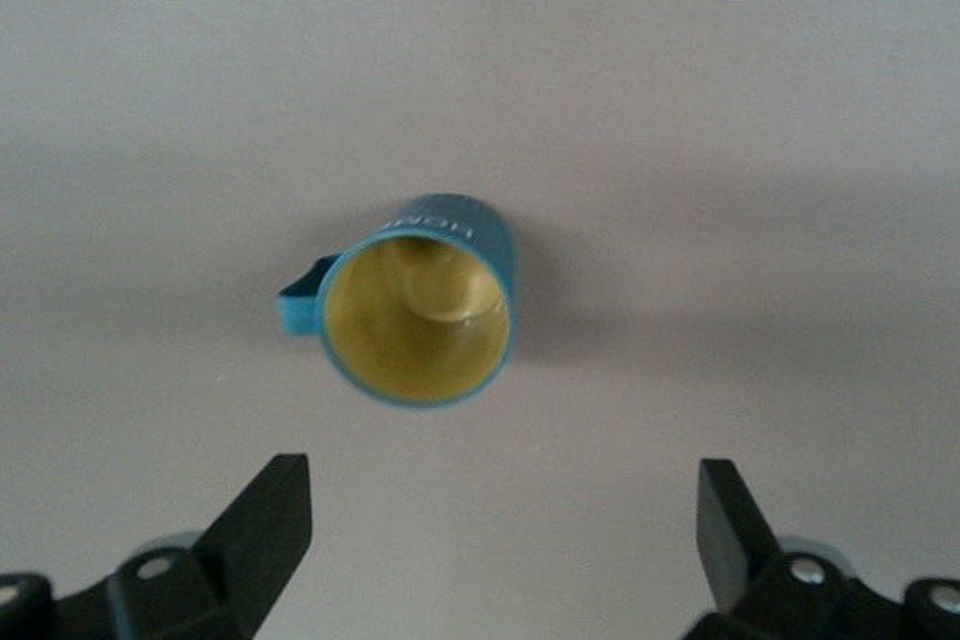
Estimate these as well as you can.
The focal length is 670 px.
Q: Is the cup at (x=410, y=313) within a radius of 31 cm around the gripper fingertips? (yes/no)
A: yes
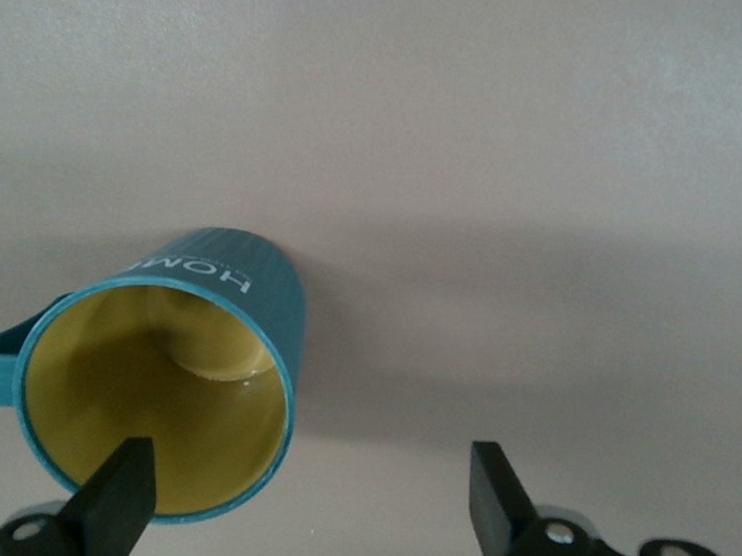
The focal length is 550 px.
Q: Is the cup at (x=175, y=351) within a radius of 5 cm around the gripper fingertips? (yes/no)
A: no
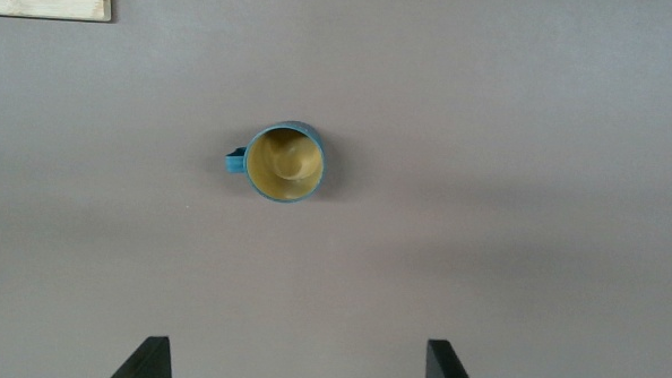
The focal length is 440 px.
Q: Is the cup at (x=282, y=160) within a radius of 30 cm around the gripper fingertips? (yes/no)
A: no
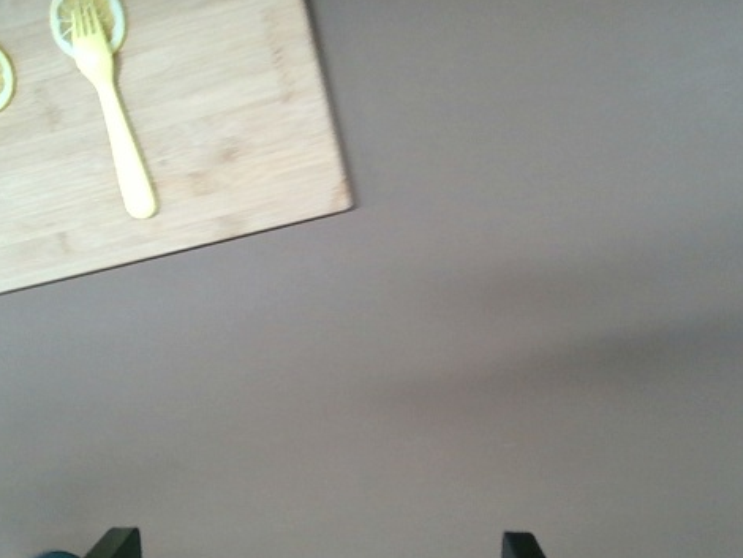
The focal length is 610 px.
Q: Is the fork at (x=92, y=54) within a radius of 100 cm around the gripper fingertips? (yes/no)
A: yes
